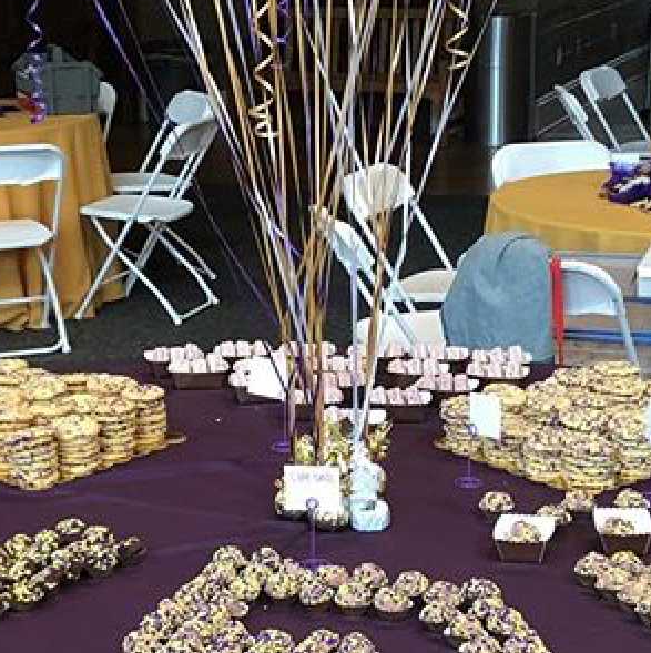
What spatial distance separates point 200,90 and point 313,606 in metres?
7.87

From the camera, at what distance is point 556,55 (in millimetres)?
11719

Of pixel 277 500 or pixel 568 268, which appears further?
pixel 568 268

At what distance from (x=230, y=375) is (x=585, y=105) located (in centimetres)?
903

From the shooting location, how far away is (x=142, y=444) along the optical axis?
266 centimetres

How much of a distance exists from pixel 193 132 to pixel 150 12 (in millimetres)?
6552

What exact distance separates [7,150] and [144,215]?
0.71 m

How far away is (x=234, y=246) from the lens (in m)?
8.33

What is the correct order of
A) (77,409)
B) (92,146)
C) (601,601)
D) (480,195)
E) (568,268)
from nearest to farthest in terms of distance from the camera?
1. (601,601)
2. (77,409)
3. (568,268)
4. (92,146)
5. (480,195)

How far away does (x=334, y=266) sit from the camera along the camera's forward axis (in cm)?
549

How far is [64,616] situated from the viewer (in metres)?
2.06

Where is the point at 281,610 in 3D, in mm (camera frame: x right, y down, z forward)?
(-56, 355, 2086)

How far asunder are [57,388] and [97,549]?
0.60 metres

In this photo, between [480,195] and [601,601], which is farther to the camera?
[480,195]

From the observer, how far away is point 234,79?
1835 millimetres

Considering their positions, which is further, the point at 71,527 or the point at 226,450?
the point at 226,450

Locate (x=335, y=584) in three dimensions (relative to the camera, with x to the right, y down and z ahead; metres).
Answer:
(0.01, 0.33, 2.10)

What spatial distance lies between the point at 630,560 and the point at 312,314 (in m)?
0.53

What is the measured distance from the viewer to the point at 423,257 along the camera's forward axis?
7.50 meters

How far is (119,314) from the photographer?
6990mm

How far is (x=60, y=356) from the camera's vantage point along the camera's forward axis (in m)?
6.33

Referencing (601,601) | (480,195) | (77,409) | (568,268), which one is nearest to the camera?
(601,601)

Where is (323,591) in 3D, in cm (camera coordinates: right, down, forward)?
(0, 33, 208)
